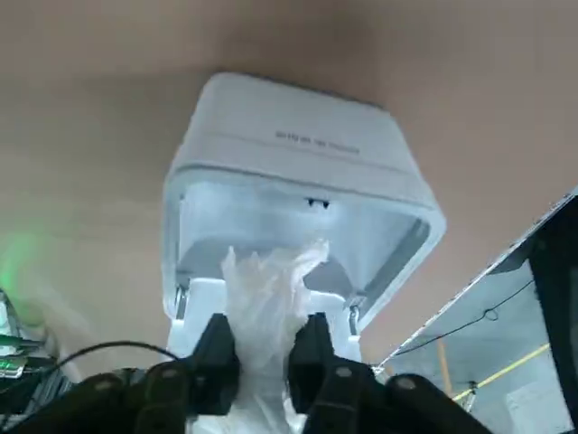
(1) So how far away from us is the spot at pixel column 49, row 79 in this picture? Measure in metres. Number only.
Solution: 0.240
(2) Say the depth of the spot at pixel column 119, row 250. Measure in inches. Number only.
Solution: 14.6
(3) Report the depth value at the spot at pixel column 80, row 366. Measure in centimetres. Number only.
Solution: 58.5
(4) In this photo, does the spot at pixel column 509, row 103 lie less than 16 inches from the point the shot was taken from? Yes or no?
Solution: Yes
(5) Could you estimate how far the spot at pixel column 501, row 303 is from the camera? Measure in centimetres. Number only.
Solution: 149.0
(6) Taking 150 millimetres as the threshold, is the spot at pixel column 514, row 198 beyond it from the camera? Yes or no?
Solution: Yes
